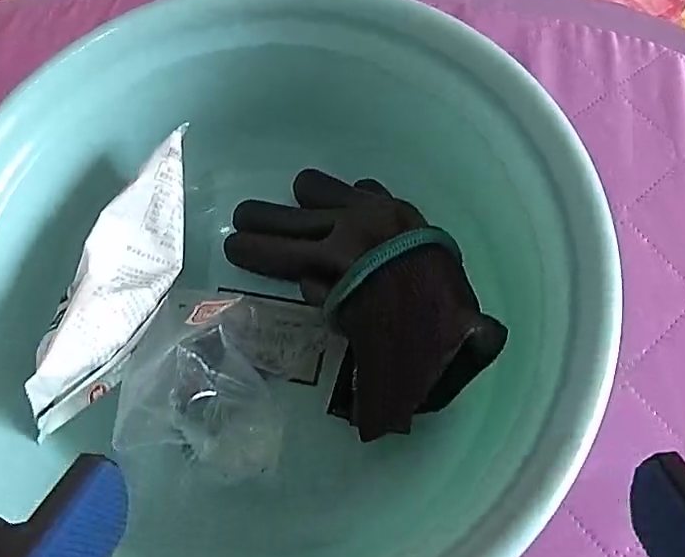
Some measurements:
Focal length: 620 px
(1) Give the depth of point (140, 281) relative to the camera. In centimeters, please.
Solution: roughly 23.5 cm
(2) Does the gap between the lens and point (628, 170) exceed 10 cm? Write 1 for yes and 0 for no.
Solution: 1
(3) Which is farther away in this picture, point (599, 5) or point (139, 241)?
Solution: point (599, 5)
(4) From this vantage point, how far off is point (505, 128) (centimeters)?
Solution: roughly 22.1 cm
